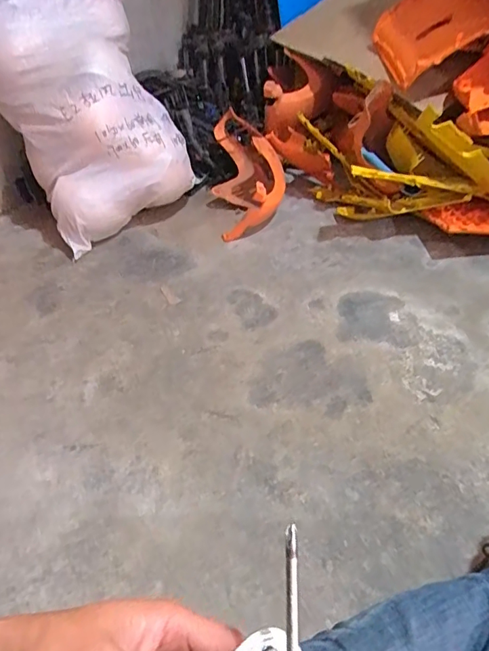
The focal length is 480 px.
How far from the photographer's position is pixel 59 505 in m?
0.90

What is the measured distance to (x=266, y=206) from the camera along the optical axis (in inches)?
58.11

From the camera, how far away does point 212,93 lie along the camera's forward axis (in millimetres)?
2145

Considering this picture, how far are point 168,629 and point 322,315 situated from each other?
100.9 cm

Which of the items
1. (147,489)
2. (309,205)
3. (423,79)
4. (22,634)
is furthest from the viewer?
(309,205)

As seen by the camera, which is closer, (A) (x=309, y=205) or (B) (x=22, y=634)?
(B) (x=22, y=634)

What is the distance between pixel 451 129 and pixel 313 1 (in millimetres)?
1238

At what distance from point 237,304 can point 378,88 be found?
74.2 centimetres

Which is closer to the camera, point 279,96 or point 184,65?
point 279,96

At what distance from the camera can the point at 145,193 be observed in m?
1.48

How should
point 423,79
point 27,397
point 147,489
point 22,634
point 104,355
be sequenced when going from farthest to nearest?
point 423,79 → point 104,355 → point 27,397 → point 147,489 → point 22,634

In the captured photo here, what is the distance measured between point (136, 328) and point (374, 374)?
0.60m

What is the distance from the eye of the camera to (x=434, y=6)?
1.36m

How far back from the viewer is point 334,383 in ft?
3.48

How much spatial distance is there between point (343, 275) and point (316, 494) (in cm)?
65.6

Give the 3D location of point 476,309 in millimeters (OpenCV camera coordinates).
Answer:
(580, -40, 1191)

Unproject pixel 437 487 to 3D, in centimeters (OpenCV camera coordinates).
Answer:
(35.6, 30.0, 88.0)

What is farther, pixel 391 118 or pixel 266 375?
pixel 391 118

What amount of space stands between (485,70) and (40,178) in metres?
1.35

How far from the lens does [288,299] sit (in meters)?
1.28

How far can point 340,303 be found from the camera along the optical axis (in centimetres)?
124.8

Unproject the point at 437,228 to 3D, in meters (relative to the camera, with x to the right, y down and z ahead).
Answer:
(0.568, -0.287, 1.404)

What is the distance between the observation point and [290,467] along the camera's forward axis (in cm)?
93.6
